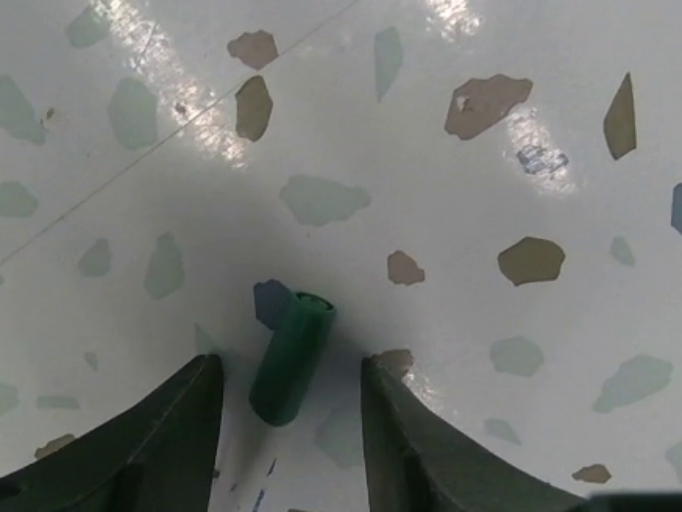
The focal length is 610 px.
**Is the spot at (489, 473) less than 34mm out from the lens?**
No.

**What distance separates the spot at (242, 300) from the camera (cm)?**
Looks like 14.6cm.

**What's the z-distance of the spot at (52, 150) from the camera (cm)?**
Roughly 13.5cm from the viewpoint.

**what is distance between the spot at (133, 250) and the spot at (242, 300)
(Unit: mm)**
28mm

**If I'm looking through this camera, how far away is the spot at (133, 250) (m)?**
The camera is 0.142m from the spot at (133, 250).

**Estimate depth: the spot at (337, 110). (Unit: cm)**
I'd say 13.7cm.

